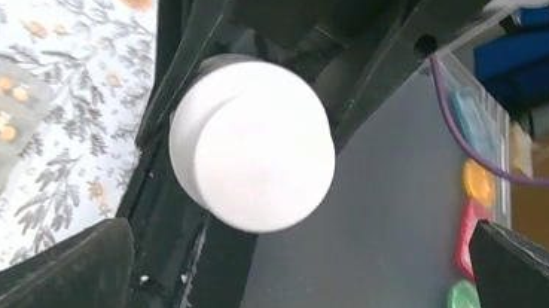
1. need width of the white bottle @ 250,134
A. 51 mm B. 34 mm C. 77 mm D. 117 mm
A
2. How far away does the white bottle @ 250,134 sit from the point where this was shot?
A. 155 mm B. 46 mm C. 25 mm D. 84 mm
A
